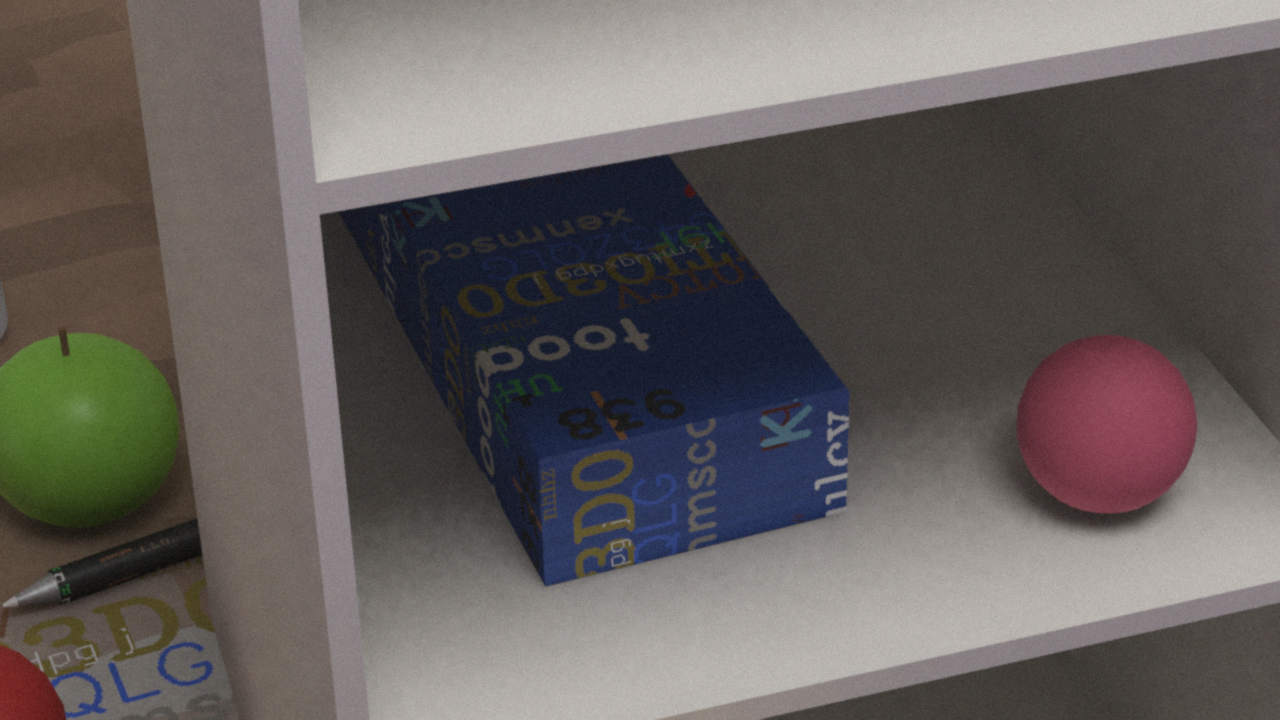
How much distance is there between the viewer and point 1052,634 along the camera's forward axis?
644 millimetres

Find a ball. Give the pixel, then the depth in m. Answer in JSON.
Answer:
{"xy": [1106, 424], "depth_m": 0.652}

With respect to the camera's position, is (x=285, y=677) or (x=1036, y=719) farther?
(x=1036, y=719)

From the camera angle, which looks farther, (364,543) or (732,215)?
(732,215)

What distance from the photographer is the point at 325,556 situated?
0.57m

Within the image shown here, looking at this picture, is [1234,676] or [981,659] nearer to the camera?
[981,659]

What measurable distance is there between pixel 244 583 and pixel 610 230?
0.14 meters

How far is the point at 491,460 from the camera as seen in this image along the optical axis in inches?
26.95

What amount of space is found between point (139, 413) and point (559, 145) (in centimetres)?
41.4

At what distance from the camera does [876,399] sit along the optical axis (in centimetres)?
72.1

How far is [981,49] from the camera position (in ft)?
1.84

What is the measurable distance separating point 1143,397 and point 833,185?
0.18m

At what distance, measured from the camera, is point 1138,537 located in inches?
26.44

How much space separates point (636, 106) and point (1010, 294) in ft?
0.79

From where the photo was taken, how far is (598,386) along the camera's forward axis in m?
0.66

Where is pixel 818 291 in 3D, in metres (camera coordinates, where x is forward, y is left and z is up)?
(0.764, -0.049, 0.019)

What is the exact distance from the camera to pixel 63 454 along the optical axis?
90.5 cm

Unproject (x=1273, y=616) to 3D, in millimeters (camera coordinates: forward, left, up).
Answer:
(724, -163, -66)
